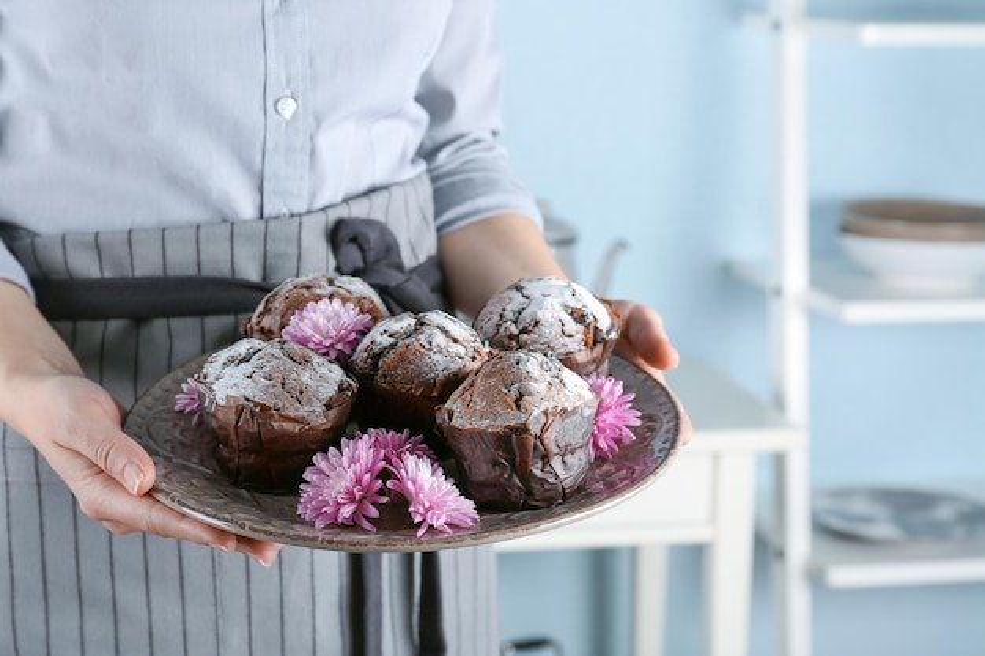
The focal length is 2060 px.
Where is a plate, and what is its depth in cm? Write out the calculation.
Pixel: (394, 532)
Endpoints: (158, 480), (663, 471)
Size in pixels = sqrt((663 - 158)**2 + (480 - 471)**2) = 505 px
True size ~ 28.2 cm
Depth = focal length * true size / size in pixels = 2060 * 28.2 / 505 = 115.0 cm
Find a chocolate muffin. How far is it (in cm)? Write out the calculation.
Pixel: (272, 409)
Endpoints: (219, 463), (326, 357)
Size in pixels = sqrt((326 - 219)**2 + (463 - 357)**2) = 151 px
True size ~ 8.6 cm
Depth = focal length * true size / size in pixels = 2060 * 8.6 / 151 = 117.3 cm
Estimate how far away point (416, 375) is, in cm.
119.5
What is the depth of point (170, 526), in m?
1.156
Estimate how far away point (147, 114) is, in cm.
132.1
